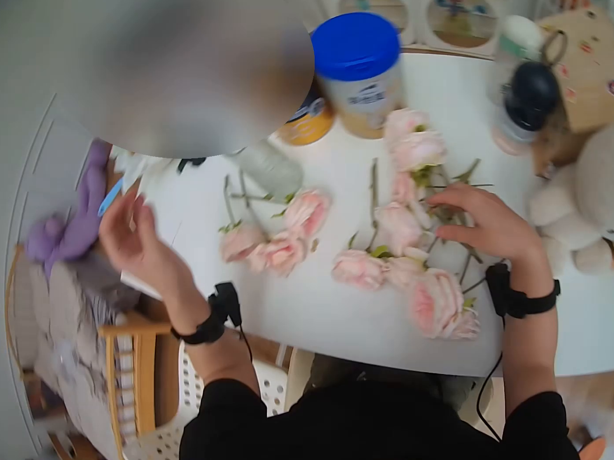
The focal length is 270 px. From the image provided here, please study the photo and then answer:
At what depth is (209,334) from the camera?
0.319 m

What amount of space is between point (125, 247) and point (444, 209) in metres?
0.415

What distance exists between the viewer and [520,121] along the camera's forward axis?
0.891ft

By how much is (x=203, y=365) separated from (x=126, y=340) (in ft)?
3.894

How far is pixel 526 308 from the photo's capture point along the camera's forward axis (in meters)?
0.225

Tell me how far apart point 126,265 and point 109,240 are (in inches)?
1.29

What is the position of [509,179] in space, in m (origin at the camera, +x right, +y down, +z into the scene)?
(0.316, -0.082, 0.330)

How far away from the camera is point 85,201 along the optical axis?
2.168m

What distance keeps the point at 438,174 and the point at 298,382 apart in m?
0.566

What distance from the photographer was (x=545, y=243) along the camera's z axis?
0.833 feet

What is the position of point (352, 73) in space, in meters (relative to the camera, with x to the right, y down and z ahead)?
(0.055, -0.196, 0.293)

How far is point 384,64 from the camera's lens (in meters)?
0.281

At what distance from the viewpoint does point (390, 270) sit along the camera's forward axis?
0.338 m

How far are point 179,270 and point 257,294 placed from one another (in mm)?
207

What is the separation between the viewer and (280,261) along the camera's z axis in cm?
41.2

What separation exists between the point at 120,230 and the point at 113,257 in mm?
36

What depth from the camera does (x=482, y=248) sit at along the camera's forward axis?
26.0 cm

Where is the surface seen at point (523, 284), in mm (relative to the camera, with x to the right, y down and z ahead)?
(240, 61, 223)
